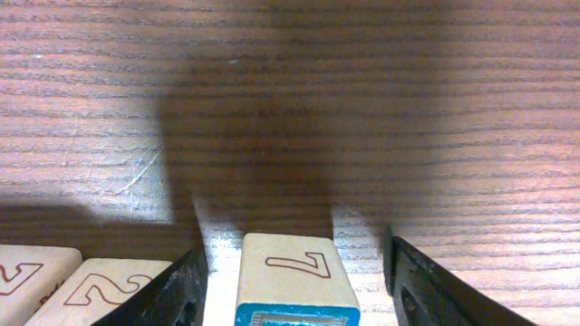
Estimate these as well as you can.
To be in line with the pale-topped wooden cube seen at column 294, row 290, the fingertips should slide 2 mm right.
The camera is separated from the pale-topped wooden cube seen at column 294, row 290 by 74 mm.
